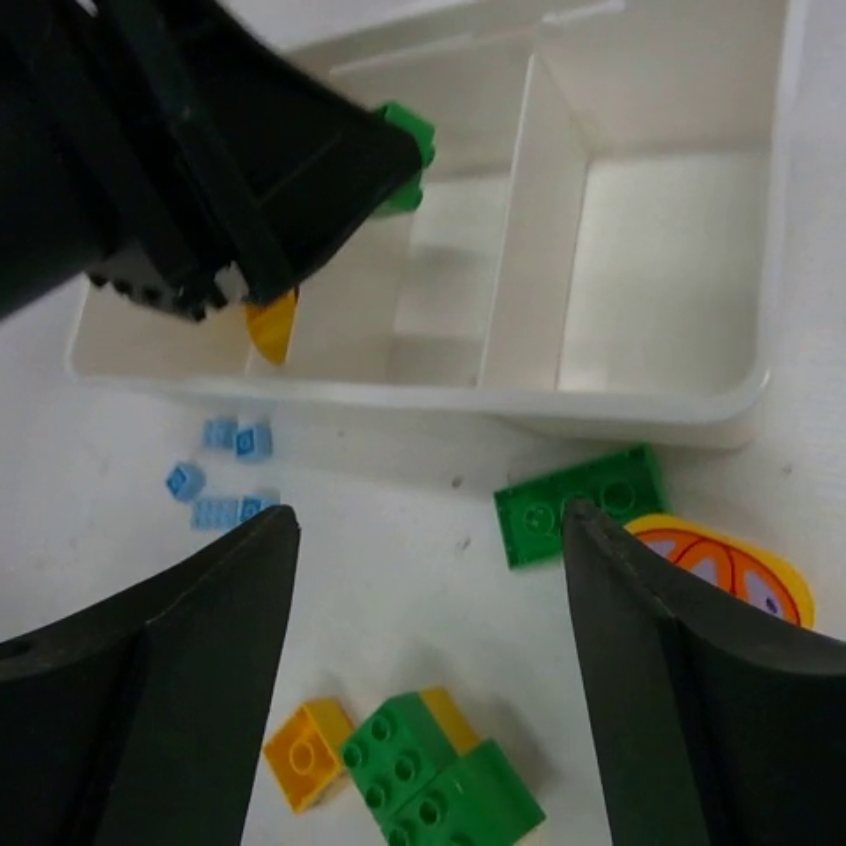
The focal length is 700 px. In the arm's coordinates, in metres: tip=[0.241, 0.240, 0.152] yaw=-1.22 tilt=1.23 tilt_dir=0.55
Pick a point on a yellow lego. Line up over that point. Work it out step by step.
Yellow lego: pixel (302, 749)
Going straight down, the gripper lands at: (616, 571)
Offset right in the image ≈ -0.135 m
Offset up in the image ≈ -0.067 m
Image right, in the arm's axes = (cos(yaw), sin(yaw)) = (cos(-1.22), sin(-1.22)) = (0.344, -0.939)
Image up, in the arm's axes = (-sin(yaw), cos(yaw)) = (0.939, 0.344)
Move = offset right × image right + offset up × image up = -0.135 × (0.344, -0.939) + (-0.067) × (0.939, 0.344) = (-0.109, 0.104) m
Target = tip + move = (0.241, 0.240) + (-0.109, 0.104) = (0.132, 0.344) m
Distance to move = √((-0.109)² + 0.104²) = 0.151 m
Lined up to begin with (within 0.02 m)? 0.151 ≥ 0.02, so no
